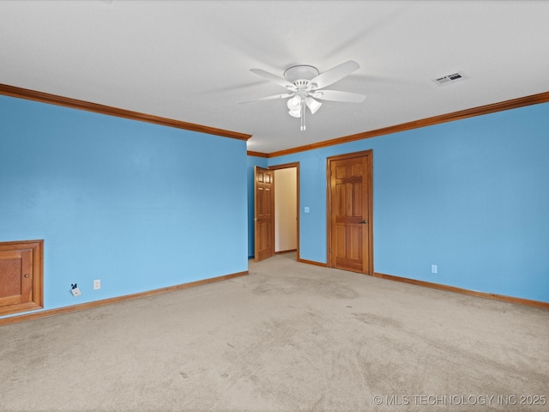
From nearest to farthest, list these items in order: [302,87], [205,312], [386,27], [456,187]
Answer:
1. [386,27]
2. [302,87]
3. [205,312]
4. [456,187]

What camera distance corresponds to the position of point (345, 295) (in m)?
3.88

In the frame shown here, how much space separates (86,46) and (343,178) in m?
4.23

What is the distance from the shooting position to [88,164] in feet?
11.6

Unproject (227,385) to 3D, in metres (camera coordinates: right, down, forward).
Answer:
(-0.32, 1.22, 1.97)

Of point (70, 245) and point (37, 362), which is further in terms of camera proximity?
point (70, 245)

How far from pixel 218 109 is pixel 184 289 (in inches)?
102

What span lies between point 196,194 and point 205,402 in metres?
3.13

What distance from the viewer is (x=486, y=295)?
12.2 ft

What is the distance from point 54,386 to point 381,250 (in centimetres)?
439

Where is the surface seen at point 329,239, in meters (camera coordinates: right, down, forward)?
(1.07, 0.64, 5.58)

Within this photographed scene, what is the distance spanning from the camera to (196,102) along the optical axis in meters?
3.49

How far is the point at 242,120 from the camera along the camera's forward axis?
420 centimetres

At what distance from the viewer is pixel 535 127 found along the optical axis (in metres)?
3.38

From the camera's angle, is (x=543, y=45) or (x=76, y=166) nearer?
(x=543, y=45)

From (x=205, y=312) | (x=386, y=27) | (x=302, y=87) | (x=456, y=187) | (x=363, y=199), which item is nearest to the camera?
(x=386, y=27)

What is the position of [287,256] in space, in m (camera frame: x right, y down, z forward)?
(0.32, 1.20, 6.89)

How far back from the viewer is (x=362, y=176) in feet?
16.7

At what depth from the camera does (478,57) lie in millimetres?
2443

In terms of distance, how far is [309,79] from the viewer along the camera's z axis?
2604mm

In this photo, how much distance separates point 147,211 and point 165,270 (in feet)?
2.90

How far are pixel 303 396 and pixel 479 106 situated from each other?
3920 millimetres

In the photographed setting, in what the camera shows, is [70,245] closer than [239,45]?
No
